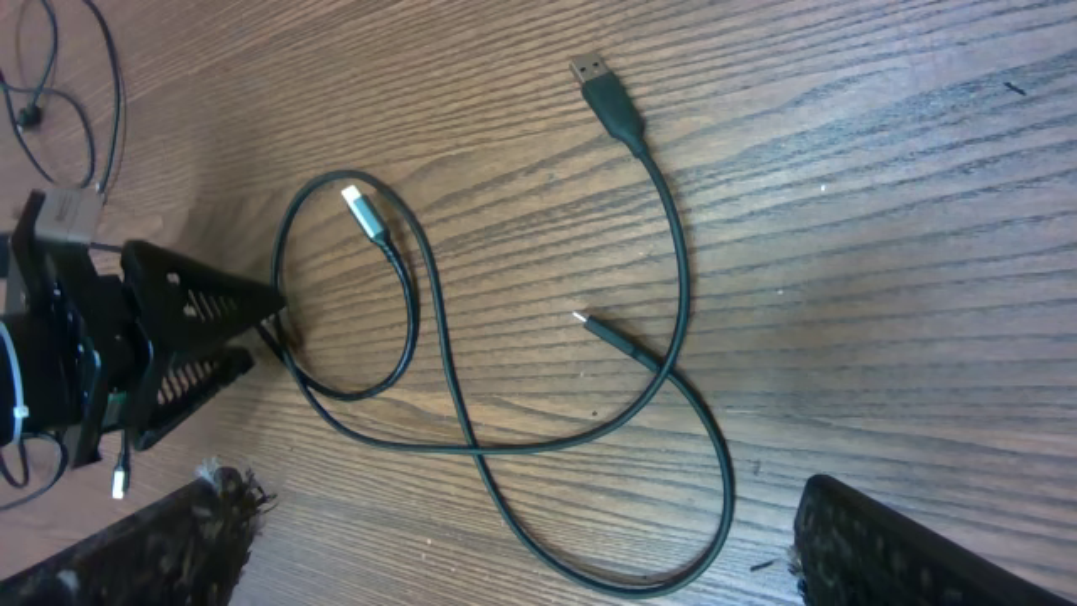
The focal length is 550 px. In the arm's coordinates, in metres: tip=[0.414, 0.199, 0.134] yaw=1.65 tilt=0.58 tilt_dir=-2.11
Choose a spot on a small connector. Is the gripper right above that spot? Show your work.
Small connector: at (360, 207)
Going straight down, the gripper lands at: (700, 355)
Offset right in the image ≈ -0.177 m
Offset up in the image ≈ 0.062 m
Image right, in the arm's axes = (cos(yaw), sin(yaw)) = (cos(1.65), sin(1.65)) = (-0.079, 0.997)
Image up, in the arm's axes = (-sin(yaw), cos(yaw)) = (-0.997, -0.079)
Move = offset right × image right + offset up × image up = -0.177 × (-0.079, 0.997) + 0.062 × (-0.997, -0.079) = (-0.048, -0.181) m
New position = tip + move = (0.414, 0.199) + (-0.048, -0.181) = (0.366, 0.018) m
Distance to move = √((-0.048)² + (-0.181)²) = 0.187 m
Lined up (within 0.02 m)? 0.187 ≥ 0.02, so no
